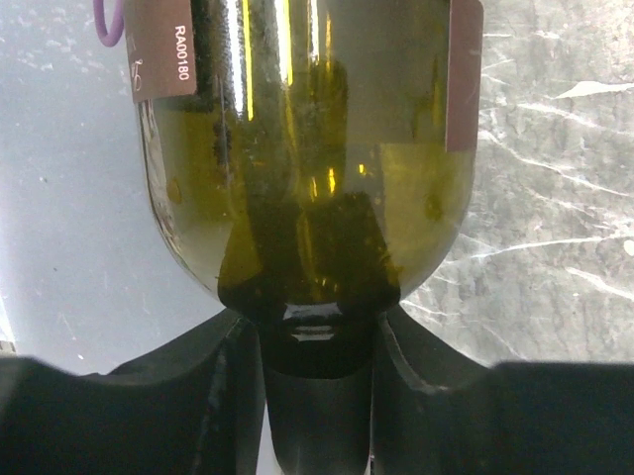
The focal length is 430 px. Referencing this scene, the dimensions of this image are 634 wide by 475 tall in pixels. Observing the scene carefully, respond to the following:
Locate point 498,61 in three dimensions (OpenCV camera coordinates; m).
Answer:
(0.101, -0.097, 0.232)

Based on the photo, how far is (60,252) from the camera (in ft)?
1.492

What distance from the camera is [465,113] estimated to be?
0.083m

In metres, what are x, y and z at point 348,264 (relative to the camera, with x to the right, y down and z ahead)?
(0.006, 0.005, 0.083)

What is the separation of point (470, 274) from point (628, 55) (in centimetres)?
14.2

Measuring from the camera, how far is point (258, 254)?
82 mm

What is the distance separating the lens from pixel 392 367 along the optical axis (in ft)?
0.253

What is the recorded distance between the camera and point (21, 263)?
495 millimetres

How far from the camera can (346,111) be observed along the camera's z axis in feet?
0.238

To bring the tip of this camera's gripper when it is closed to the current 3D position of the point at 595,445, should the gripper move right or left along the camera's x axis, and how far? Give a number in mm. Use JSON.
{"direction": "right", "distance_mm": 19}

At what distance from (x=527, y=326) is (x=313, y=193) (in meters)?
0.232

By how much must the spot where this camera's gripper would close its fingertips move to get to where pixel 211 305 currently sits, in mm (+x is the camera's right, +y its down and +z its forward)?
(-90, 40, 222)

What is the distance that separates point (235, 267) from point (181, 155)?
0.023 m

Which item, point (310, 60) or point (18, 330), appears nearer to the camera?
point (310, 60)

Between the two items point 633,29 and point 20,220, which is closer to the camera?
point 633,29

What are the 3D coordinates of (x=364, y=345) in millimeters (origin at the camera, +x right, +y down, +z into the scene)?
(12, 26, 104)

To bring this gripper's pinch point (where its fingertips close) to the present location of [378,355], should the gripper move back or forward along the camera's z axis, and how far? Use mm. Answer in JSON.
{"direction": "back", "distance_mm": 54}

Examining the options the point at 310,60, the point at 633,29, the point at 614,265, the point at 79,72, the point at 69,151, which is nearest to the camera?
the point at 310,60

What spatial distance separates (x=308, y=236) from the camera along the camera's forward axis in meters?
0.080

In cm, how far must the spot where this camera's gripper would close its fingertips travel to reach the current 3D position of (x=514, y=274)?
15.9

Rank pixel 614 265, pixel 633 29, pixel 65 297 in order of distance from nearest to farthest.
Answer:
pixel 633 29
pixel 614 265
pixel 65 297

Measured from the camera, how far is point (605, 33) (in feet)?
0.681

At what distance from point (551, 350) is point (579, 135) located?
12.8 cm

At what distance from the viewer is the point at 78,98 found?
38.7 cm

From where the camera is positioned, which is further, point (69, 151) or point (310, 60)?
point (69, 151)

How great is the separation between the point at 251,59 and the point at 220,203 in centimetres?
2.6

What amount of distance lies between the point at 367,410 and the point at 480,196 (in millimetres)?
178
